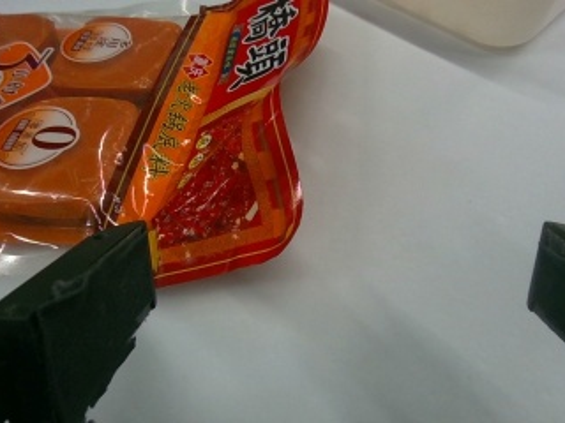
* **Distance (the surface at <219, 50>, the surface at <401, 92>):** 10.1 centimeters.
* **Distance (the surface at <2, 175>, the surface at <511, 41>):** 25.4 centimeters.
* **Distance (the surface at <467, 198>, the surface at <525, 335>):** 6.1 centimeters.
* **closer one (the surface at <467, 198>, the surface at <219, 50>):** The surface at <467, 198>.
* **range to the surface at <401, 92>:** 20.3 centimeters.
